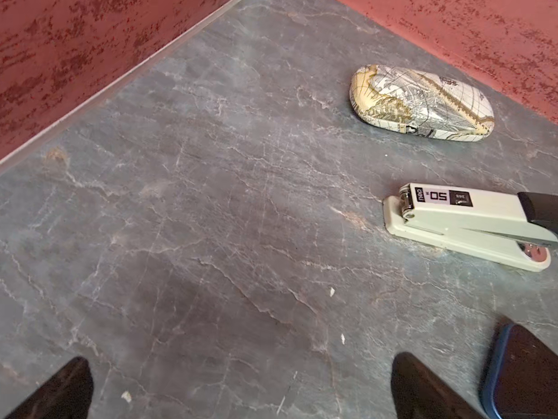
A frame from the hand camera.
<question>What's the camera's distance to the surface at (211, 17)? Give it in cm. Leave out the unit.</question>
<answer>33.9</answer>
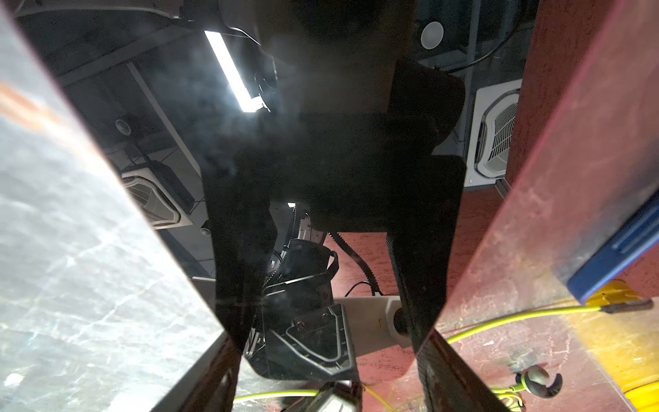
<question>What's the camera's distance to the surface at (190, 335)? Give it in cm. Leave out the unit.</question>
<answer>9.6</answer>
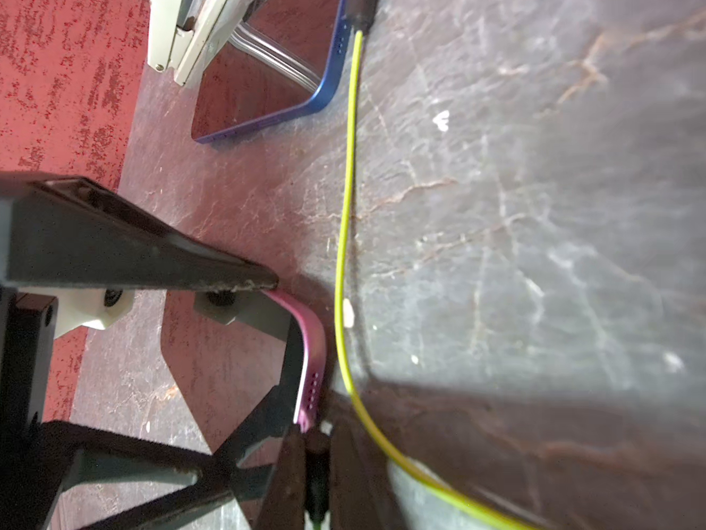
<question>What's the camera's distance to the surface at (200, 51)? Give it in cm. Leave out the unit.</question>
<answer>28.7</answer>
